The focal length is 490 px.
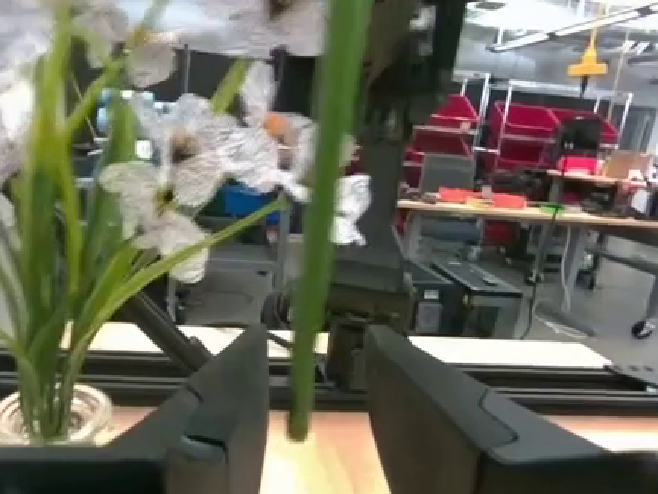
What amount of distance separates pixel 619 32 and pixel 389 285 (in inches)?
215.04

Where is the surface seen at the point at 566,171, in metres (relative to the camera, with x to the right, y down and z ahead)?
(1.737, -0.561, 3.902)

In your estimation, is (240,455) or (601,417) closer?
(240,455)

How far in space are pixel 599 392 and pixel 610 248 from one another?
3.890 meters

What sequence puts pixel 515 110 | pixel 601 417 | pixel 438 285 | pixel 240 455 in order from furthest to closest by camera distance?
pixel 515 110, pixel 438 285, pixel 601 417, pixel 240 455

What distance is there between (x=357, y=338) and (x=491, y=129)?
13.493ft

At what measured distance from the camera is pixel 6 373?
1.359 feet

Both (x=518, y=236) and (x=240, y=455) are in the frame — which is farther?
(x=518, y=236)

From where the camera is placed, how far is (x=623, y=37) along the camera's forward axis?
4.851 m

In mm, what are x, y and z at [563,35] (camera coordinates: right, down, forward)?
(2088, -1910, 4771)

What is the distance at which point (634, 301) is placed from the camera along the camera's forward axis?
13.324 ft

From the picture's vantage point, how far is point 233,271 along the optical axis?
3.409 m

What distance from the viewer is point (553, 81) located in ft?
15.708

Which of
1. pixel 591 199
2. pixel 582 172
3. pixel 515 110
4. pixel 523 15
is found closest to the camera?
pixel 591 199

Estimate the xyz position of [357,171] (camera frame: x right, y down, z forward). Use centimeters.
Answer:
(2.4, -6.8, 44.8)

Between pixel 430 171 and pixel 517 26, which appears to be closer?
pixel 430 171

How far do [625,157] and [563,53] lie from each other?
1.636 meters

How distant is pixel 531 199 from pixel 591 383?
330.9 centimetres

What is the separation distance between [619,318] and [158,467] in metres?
4.173

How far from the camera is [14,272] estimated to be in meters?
0.138

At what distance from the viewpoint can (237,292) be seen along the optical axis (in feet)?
9.934

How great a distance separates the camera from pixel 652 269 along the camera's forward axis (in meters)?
3.340

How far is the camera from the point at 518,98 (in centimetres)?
472.9
